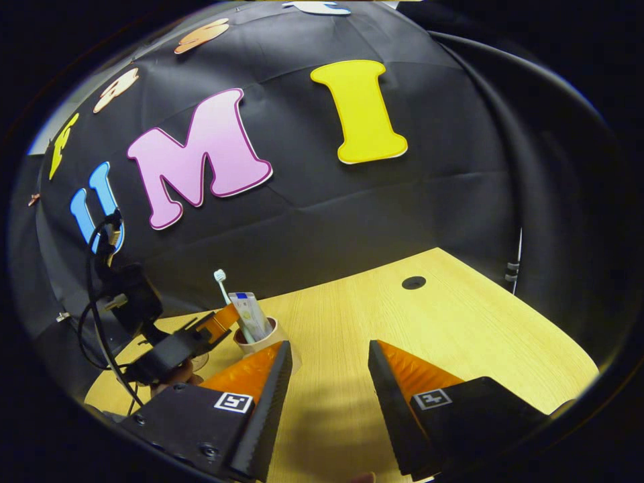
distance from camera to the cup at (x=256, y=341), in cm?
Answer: 27.1cm
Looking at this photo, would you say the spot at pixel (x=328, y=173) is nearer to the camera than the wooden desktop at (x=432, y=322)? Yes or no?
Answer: No
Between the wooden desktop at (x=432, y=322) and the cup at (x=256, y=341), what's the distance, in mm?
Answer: 272mm
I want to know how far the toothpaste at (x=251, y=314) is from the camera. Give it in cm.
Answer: 26.8cm
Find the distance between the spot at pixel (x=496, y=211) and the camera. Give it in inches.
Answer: 18.5in
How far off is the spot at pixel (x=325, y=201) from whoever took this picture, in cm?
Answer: 48.8cm
